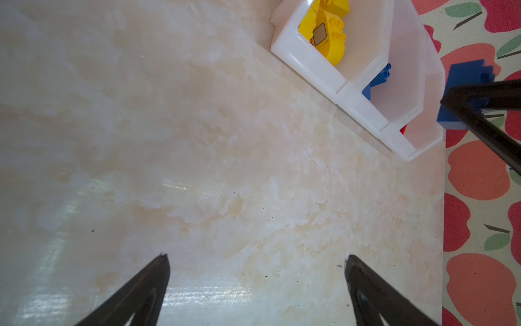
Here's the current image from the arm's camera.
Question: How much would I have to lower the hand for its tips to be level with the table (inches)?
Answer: 3.7 inches

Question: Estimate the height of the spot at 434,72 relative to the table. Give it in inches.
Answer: 2.7 inches

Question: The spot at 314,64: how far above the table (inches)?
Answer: 1.6 inches

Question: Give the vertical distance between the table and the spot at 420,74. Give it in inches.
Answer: 3.1 inches

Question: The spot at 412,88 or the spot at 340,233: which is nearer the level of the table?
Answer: The spot at 340,233

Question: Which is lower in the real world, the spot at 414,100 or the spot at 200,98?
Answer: The spot at 200,98

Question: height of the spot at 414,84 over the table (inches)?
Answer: 2.9 inches

